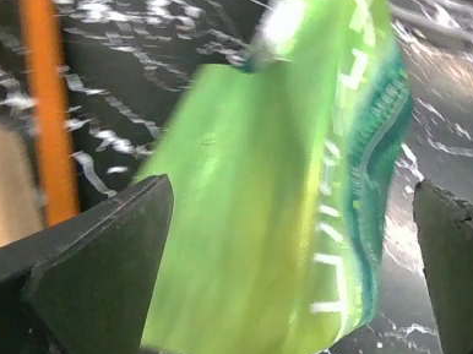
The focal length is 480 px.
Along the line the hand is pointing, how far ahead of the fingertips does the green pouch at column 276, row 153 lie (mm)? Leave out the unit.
30
